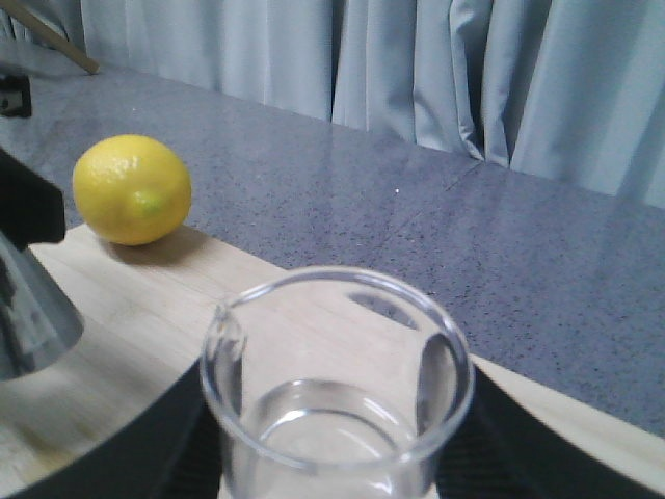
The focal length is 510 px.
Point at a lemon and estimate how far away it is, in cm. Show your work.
Location: (130, 182)
Opposite edges: (131, 135), (131, 244)
Size in the image = 244 - 135 = 109 px
True size ≈ 6.4 cm
Distance from the camera = focal length * true size / size in the image = 510 * 6.4 / 109 = 29.9 cm
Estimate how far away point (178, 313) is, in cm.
26.7
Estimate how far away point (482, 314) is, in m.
0.316
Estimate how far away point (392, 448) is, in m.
0.123
